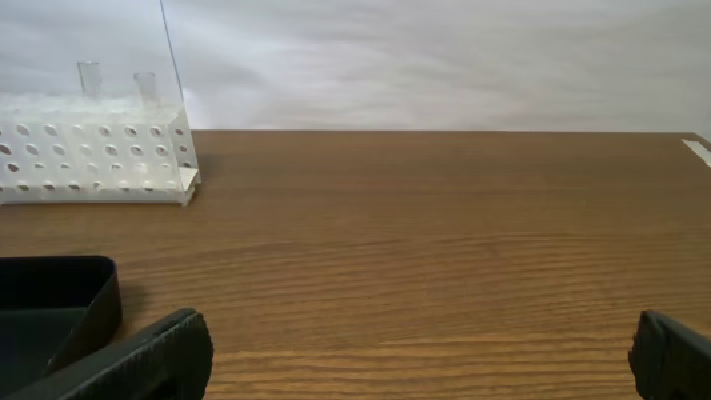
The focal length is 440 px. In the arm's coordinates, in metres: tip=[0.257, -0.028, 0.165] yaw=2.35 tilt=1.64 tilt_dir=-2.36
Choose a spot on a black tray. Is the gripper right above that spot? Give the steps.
Black tray: at (58, 304)
Spot straight below the gripper: below the image
Error right in the image ≈ -0.262 m
Error up in the image ≈ 0.143 m
Image right, in the arm's axes = (cos(yaw), sin(yaw)) = (cos(2.35), sin(2.35)) = (-0.703, 0.711)
Image up, in the arm's axes = (-sin(yaw), cos(yaw)) = (-0.711, -0.703)
Move = error right * image right + error up * image up = -0.262 * (-0.703, 0.711) + 0.143 * (-0.711, -0.703) = (0.083, -0.287) m
New position = tip + move = (0.257, -0.028) + (0.083, -0.287) = (0.340, -0.315) m
Distance to move = sqrt(0.083^2 + (-0.287)^2) = 0.299 m
Lined up (within 0.02 m)? 0.299 >= 0.02, so no
